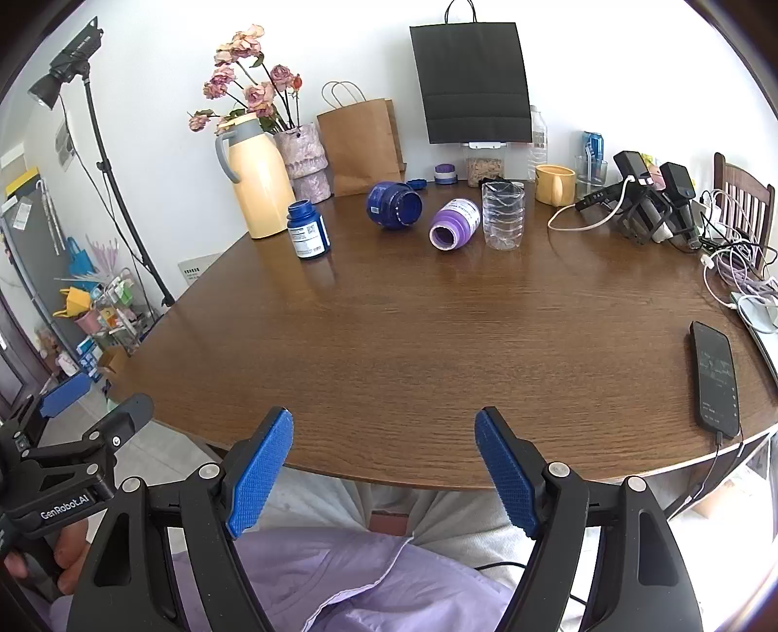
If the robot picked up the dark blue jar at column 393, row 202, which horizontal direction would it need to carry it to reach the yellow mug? Right.
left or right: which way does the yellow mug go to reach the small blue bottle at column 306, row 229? Left.
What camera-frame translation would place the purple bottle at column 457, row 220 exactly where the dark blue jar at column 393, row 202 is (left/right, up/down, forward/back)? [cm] Left 9.1 cm, up 5.8 cm, forward 7.6 cm.
